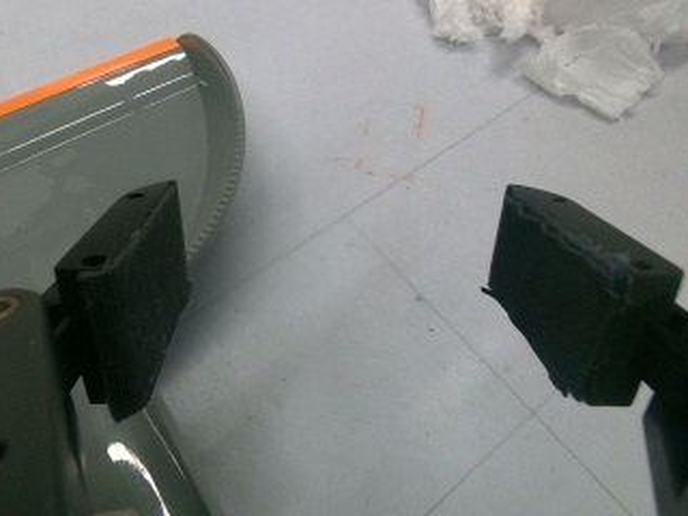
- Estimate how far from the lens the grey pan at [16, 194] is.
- around 178 mm
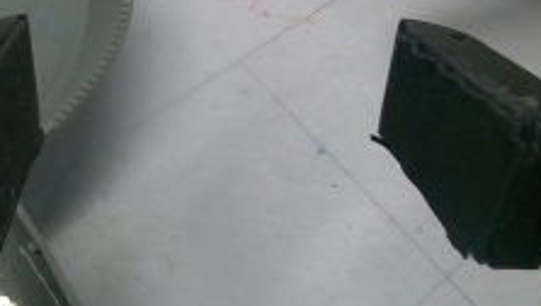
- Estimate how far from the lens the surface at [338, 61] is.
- around 191 mm
